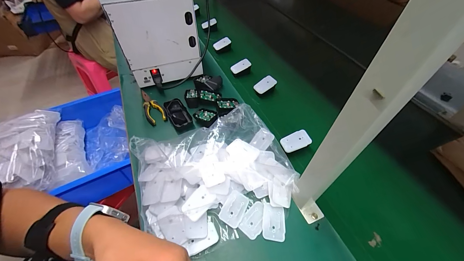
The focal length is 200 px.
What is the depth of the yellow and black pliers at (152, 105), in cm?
59.1
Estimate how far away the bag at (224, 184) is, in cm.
42.0
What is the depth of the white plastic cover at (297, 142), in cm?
49.7
